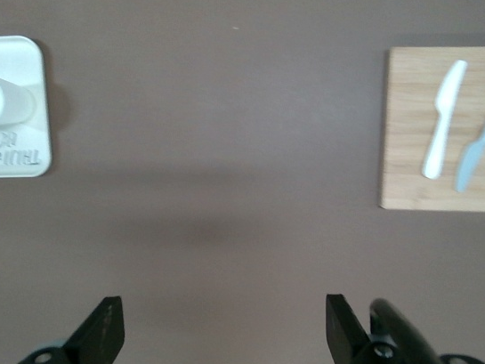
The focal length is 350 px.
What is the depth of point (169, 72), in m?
0.532
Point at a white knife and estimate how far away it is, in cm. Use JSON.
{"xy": [445, 101], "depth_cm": 49.9}
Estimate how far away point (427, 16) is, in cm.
49.9
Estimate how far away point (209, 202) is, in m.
0.551
